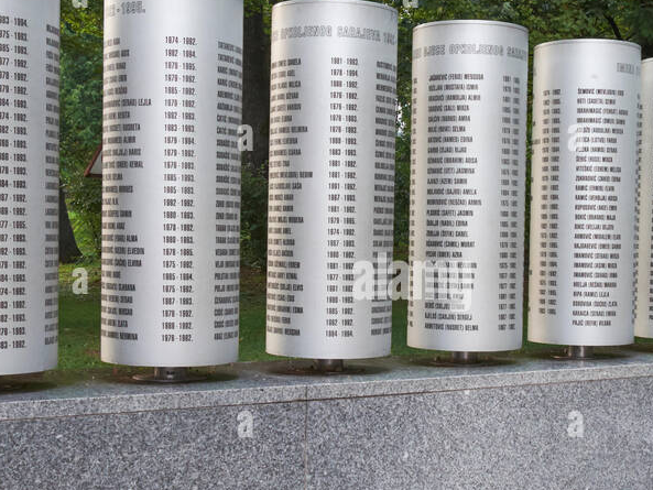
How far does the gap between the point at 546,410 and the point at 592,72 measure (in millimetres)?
1858

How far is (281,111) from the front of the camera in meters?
5.51

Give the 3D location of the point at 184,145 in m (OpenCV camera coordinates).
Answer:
(-0.59, -0.41, 5.02)

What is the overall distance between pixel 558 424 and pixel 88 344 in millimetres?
10195

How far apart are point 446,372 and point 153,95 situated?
1921 mm

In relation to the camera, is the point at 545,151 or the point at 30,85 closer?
the point at 30,85

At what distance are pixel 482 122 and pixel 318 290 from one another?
1235 mm

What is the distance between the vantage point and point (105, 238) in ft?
17.0

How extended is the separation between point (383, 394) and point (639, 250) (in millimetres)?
2503

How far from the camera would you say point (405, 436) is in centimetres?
536

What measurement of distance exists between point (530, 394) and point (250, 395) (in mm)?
1602

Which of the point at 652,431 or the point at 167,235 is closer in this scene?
the point at 167,235

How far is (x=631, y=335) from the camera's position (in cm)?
654

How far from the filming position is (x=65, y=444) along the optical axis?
14.9 feet

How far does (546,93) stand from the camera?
21.1 feet

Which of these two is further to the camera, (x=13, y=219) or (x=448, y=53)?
(x=448, y=53)

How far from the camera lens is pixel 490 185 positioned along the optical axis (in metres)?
5.89

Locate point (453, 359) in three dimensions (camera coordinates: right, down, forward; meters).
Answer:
(0.67, 0.61, 6.16)

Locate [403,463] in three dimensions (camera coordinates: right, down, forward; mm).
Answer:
(358, 1014, 5356)

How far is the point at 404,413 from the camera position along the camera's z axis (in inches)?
211

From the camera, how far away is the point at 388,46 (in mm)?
5608
